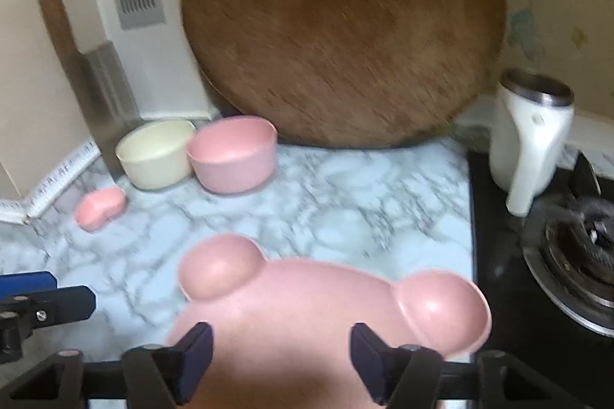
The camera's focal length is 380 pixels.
Imagine the robot picked up the pink bear-shaped plate at pixel <280, 374> and placed it at the pink bowl at pixel <249, 138>. Would it have moved the object closer to the camera or farther from the camera? farther
Which is it in the photo: is the ear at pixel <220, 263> to the left or to the right of the white mug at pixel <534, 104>? left
If someone slid the pink bowl at pixel <249, 138> over to the ear, would it travel up or down in the frame? down
